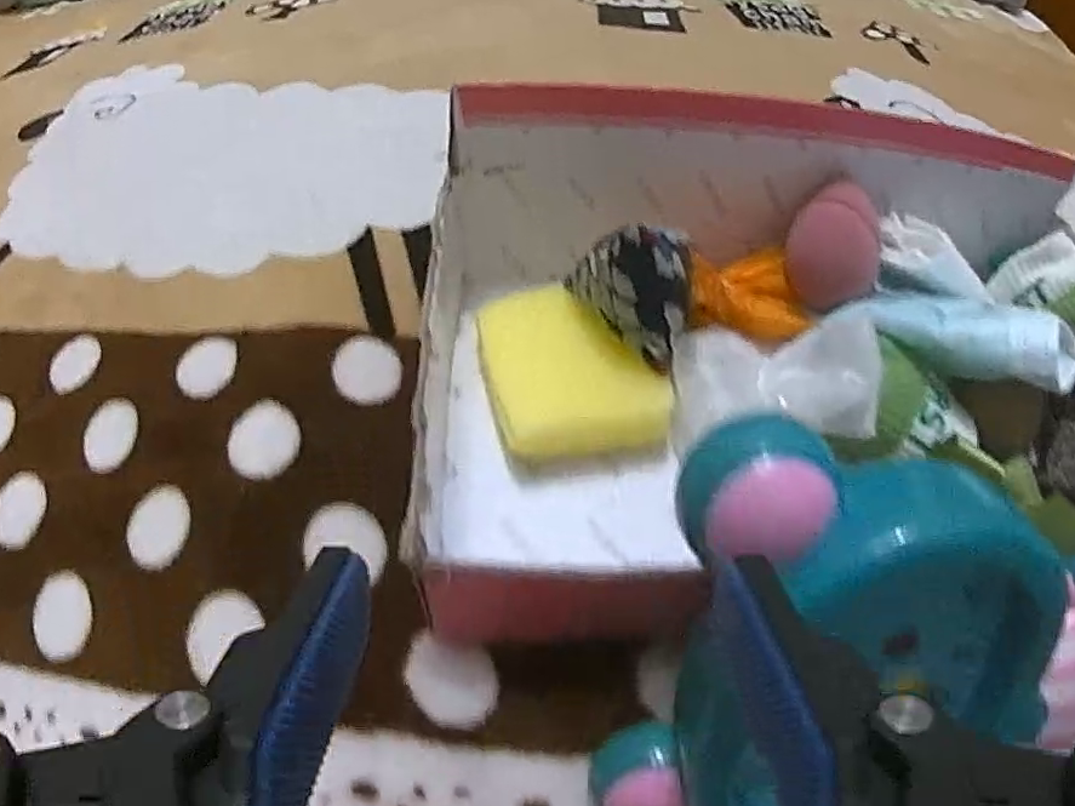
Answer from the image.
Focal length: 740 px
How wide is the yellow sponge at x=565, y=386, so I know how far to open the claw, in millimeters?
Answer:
Close to 53 mm.
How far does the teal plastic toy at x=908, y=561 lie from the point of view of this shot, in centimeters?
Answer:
Looks like 12.5 cm.
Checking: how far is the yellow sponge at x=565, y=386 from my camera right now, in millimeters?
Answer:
That's 242 mm.
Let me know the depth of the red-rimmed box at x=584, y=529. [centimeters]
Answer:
23.0 cm or so.
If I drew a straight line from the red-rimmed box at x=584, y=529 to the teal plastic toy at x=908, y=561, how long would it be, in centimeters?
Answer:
Straight line: 12.0 cm.
